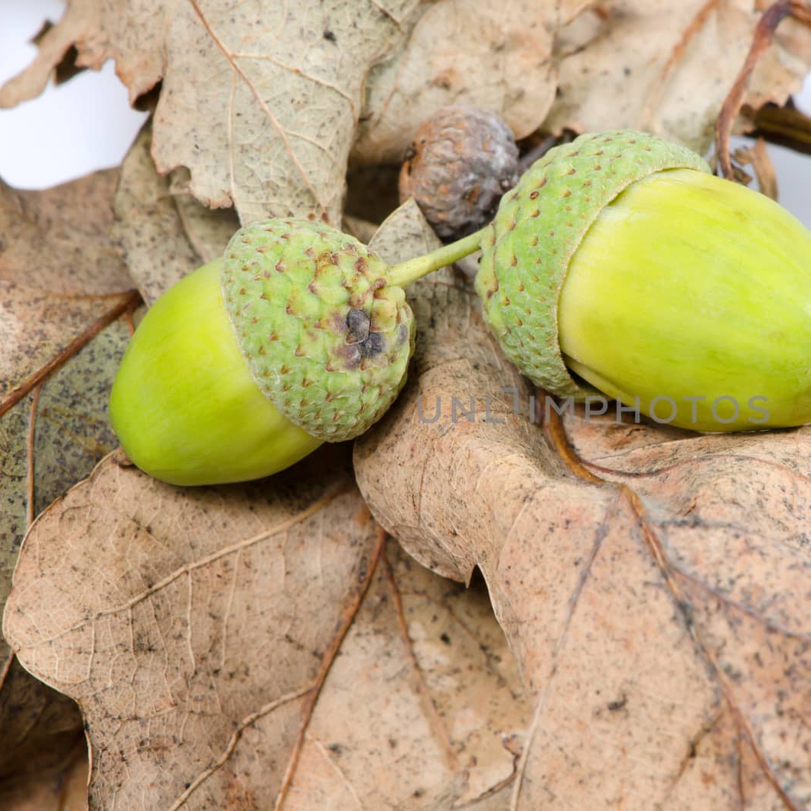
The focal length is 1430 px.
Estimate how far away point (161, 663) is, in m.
0.107
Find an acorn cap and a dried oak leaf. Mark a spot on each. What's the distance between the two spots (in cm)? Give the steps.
Acorn cap: pixel (557, 238), depth ~ 9.9 cm
Dried oak leaf: pixel (164, 223), depth ~ 12.2 cm
Offset in the image plane ~ 3.4 cm
Depth offset = 12.2 - 9.9 = 2.3 cm
Straight-line distance = sqrt(offset in the image plane**2 + depth offset**2) = sqrt(3.4**2 + 2.3**2) = 4.1 cm
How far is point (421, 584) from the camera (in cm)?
11.7
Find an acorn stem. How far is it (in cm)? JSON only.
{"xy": [434, 260], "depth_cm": 10.6}
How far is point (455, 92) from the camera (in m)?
0.124
